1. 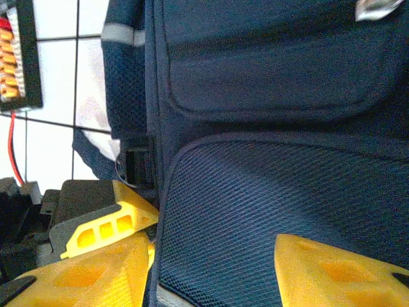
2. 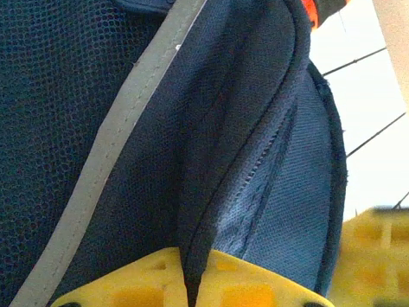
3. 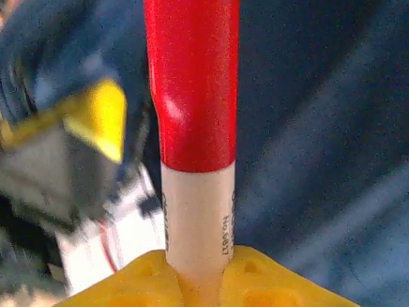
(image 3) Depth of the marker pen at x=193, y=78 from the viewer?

6.6 centimetres

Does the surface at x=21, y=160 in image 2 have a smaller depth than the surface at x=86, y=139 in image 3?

Yes

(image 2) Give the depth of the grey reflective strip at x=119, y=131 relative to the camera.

9.0 centimetres

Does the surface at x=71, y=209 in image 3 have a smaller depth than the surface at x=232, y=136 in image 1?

No

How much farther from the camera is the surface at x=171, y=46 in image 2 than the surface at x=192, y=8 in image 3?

3.2 centimetres

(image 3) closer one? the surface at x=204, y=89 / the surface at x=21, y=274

The surface at x=204, y=89

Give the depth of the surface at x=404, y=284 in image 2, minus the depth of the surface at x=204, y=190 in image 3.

4.9 centimetres

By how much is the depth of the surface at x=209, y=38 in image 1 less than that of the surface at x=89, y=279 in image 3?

46.5 centimetres

